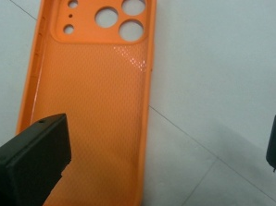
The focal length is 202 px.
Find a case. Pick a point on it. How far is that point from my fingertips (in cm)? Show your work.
Where the fingertips would meet: pixel (164, 122), depth ≈ 11.2 cm
Case: pixel (92, 106), depth ≈ 12.7 cm
Forward = object depth - fingertip depth = 12.7 - 11.2 = 1.5 cm
Right of the fingertips ≈ -4.5 cm
Down from the fingertips ≈ -0.9 cm
Total distance = √(forward² + right² + down²) = √(1.5² + (-4.5)² + (-0.9)²) = 4.8 cm
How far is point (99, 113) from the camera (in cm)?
12.6
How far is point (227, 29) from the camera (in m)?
0.13
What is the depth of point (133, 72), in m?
0.13
